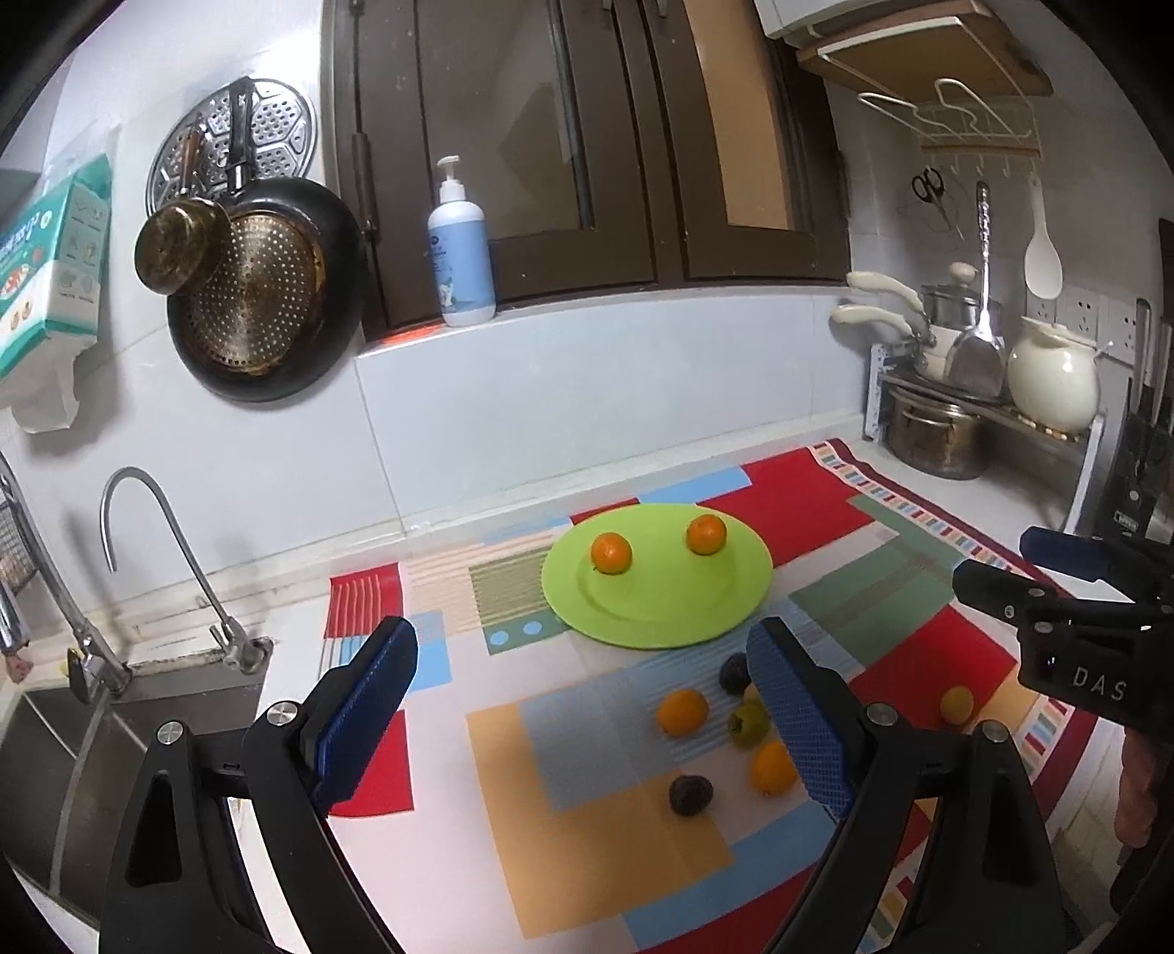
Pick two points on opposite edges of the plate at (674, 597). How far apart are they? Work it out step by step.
Real size ≈ 21.5 cm
Edges: (541, 576), (771, 576)
Apparent size = 771 - 541 = 230 px
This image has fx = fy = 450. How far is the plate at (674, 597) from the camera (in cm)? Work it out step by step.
Distance = focal length · real size / apparent size = 450 · 21.5 / 230 = 42.1 cm
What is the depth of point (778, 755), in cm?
21.9
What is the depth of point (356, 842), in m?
0.204
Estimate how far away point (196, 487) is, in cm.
37.5
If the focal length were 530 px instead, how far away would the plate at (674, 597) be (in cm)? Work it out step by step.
Distance = focal length · real size / apparent size = 530 · 21.5 / 230 = 49.5 cm
